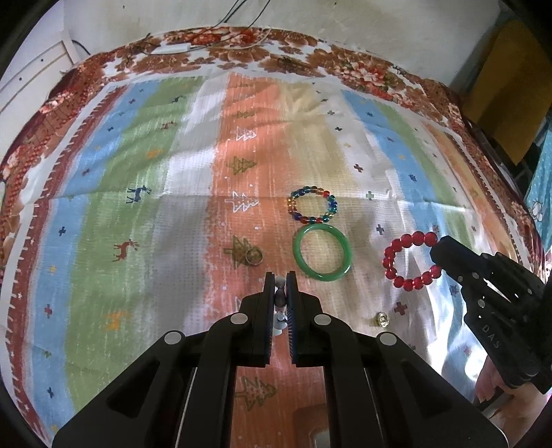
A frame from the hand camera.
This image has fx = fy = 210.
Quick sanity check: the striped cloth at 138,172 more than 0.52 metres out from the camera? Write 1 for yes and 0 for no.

0

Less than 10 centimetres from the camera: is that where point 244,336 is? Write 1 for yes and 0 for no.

1

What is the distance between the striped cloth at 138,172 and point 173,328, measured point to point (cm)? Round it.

22 centimetres

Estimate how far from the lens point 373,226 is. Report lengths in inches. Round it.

11 inches

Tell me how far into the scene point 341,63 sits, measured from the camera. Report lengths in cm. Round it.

59 centimetres

